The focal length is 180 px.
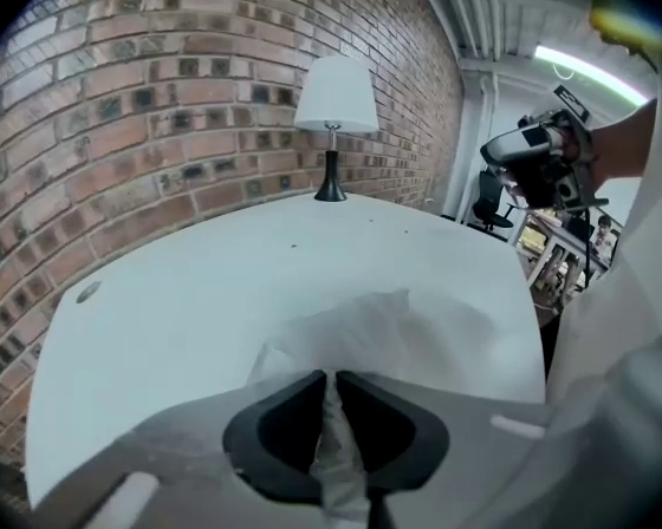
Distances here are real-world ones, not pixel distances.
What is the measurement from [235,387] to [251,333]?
4.5 centimetres

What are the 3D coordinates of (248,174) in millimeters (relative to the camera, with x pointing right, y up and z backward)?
(-207, 235, -412)

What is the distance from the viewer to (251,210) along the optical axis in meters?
0.418

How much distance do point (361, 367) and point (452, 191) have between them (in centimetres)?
328.3

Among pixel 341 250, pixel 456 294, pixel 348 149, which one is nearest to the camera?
pixel 456 294

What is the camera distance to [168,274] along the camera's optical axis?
19.6 centimetres

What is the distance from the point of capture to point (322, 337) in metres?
0.129

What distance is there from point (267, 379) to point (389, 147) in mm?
1088

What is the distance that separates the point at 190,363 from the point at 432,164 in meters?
2.033

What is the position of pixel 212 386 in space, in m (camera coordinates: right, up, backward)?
(-0.083, -0.084, -0.093)

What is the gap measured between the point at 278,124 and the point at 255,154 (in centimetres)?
10.6

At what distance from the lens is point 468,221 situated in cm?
241.0

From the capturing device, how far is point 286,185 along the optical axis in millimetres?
513

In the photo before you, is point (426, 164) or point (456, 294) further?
point (426, 164)

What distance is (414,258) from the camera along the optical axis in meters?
0.248

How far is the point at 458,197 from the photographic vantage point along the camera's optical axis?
245.5 cm

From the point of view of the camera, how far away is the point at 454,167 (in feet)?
7.514

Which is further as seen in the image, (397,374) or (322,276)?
(322,276)

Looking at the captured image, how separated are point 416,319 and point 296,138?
1.827 ft

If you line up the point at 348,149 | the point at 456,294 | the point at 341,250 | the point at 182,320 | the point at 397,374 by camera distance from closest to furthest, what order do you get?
the point at 397,374, the point at 182,320, the point at 456,294, the point at 341,250, the point at 348,149

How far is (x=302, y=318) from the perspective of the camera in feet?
0.482

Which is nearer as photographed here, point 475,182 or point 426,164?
point 426,164

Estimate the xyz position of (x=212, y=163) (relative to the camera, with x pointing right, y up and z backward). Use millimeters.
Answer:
(-263, 233, -334)
